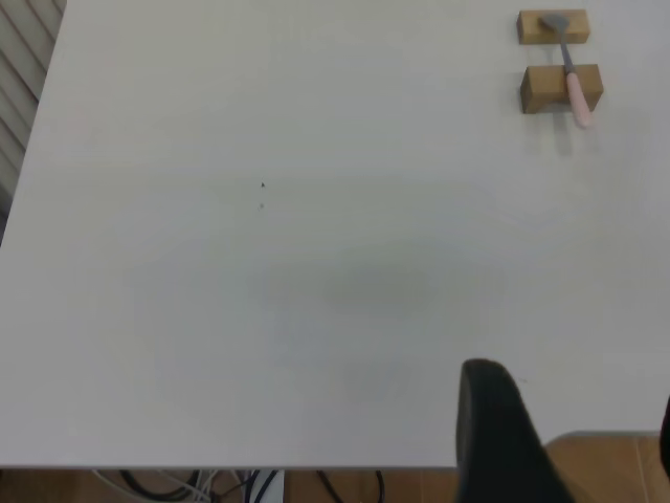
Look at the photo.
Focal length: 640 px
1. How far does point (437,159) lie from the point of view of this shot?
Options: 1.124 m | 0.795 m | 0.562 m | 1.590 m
0.562 m
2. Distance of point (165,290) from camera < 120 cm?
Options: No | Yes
Yes
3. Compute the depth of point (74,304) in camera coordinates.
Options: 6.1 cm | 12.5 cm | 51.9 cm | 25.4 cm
51.9 cm
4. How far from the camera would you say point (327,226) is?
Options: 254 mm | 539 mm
539 mm
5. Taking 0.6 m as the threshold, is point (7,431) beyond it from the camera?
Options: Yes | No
No
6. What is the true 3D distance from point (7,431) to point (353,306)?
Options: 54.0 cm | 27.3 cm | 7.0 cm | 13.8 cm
27.3 cm
